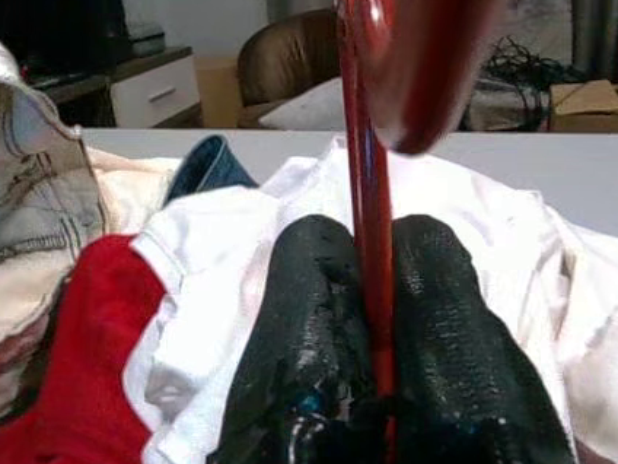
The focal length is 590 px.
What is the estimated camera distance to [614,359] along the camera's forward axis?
23.3cm

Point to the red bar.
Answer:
(360,70)

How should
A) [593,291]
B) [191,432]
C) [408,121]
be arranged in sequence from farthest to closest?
1. [593,291]
2. [191,432]
3. [408,121]

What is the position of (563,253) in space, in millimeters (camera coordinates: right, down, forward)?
(133, 11, 310)

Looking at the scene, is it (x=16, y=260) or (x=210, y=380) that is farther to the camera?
(x=16, y=260)

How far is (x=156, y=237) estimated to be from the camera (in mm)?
321

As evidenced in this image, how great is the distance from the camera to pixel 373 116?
0.063 m

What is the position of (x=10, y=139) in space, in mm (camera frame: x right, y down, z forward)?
(-179, -56, 357)

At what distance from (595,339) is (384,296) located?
0.208 metres

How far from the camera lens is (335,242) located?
0.081m

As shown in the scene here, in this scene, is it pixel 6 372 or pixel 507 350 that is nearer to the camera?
pixel 507 350

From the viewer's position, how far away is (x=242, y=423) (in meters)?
0.063

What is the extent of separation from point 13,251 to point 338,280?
0.367 m

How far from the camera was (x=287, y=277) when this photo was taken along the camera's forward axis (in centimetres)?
7.5

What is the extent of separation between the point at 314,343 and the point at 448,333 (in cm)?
1.5

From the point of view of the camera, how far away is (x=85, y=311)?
0.305 meters

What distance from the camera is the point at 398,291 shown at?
0.074 meters
